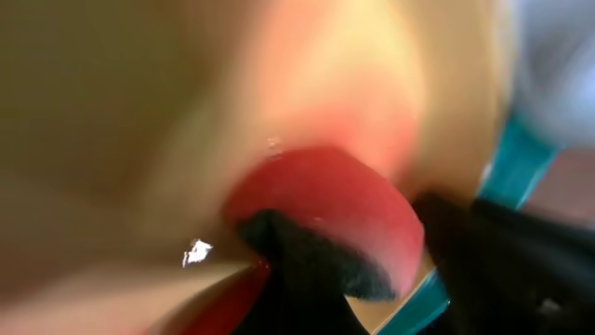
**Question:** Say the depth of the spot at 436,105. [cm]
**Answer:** Roughly 9.9 centimetres

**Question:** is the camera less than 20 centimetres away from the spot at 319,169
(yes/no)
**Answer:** Yes

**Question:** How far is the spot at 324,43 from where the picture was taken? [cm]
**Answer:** Roughly 6.6 centimetres

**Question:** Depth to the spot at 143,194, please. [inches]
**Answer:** Roughly 2.5 inches

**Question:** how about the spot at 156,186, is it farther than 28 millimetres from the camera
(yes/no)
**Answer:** Yes

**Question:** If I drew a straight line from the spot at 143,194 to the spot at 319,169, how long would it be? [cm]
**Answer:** Roughly 4.0 centimetres

